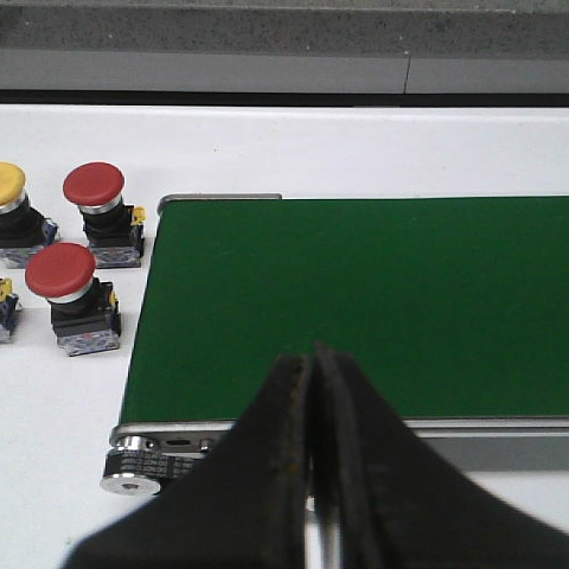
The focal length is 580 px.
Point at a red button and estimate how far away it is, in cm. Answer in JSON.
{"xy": [93, 184], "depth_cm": 37.3}
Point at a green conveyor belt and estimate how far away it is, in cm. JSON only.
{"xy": [478, 307], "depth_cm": 32.3}
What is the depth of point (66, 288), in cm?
32.3
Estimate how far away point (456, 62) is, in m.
0.51
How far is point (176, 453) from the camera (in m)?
0.29
